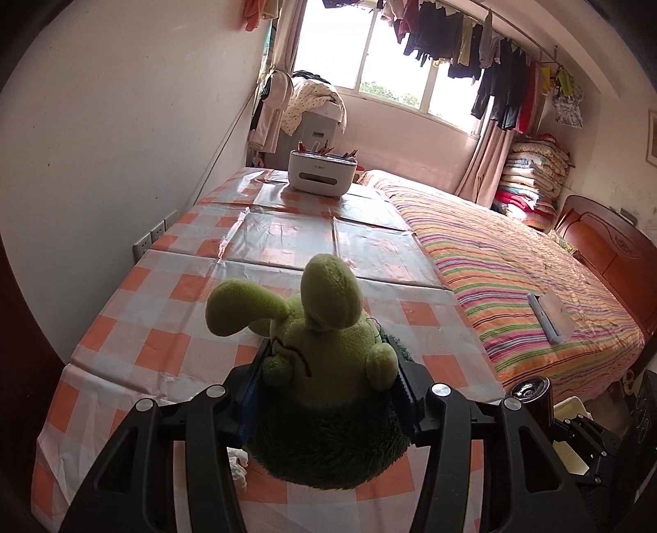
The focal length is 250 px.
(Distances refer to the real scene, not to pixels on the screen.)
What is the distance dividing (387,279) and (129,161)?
0.65 meters

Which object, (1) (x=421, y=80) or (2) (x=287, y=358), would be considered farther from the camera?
(1) (x=421, y=80)

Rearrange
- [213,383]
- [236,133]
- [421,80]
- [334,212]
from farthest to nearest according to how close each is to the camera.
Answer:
[421,80] → [236,133] → [334,212] → [213,383]

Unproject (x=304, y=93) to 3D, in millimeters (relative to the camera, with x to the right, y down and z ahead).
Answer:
(-186, -1420, 1549)

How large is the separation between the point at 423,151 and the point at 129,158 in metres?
2.72

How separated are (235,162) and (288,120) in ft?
2.42

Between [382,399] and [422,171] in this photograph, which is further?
[422,171]

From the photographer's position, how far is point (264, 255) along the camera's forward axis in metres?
0.42

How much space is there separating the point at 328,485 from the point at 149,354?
0.24 metres

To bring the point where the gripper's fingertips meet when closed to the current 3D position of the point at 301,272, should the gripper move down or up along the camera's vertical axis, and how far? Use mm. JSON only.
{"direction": "up", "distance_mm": 45}

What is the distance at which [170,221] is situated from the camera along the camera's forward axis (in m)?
0.70

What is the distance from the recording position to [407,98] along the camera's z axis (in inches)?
81.42

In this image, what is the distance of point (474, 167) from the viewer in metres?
2.29

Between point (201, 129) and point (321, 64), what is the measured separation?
76.64 inches

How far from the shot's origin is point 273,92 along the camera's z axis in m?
1.16

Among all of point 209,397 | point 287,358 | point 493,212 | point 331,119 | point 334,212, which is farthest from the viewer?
point 331,119

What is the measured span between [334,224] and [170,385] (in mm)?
478

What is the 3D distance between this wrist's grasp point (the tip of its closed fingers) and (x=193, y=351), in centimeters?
18.4

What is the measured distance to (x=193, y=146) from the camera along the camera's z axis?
726 millimetres

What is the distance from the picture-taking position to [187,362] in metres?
0.22

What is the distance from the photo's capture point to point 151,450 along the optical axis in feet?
0.14

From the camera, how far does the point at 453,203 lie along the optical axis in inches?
44.48

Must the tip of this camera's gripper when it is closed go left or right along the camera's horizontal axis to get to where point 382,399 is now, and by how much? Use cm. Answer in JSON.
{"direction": "right", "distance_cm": 2.1}

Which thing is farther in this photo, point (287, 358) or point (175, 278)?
point (175, 278)

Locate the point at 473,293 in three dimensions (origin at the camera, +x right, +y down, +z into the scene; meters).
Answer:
(0.307, 0.032, 0.470)

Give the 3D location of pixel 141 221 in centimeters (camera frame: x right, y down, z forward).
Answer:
(-51.6, -15.7, 54.1)

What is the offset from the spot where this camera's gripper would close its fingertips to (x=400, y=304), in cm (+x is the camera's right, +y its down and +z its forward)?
(11.2, 0.6, 25.0)
